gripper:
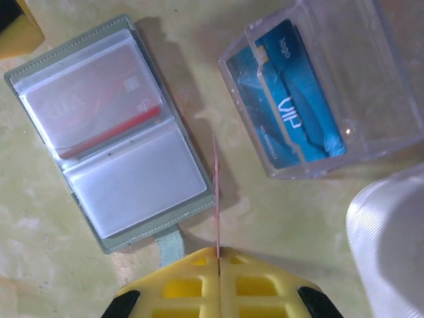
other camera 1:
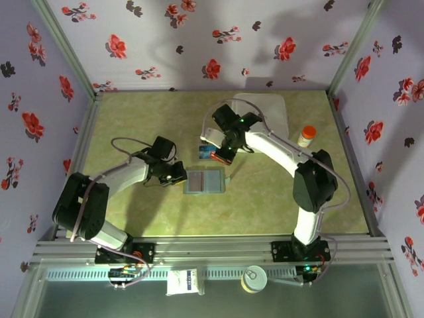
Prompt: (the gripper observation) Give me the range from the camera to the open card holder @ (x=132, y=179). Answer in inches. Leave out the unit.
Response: 7.8

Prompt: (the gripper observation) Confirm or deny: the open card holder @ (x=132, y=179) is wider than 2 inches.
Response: yes

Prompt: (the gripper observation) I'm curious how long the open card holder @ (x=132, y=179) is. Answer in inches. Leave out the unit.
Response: 6.3

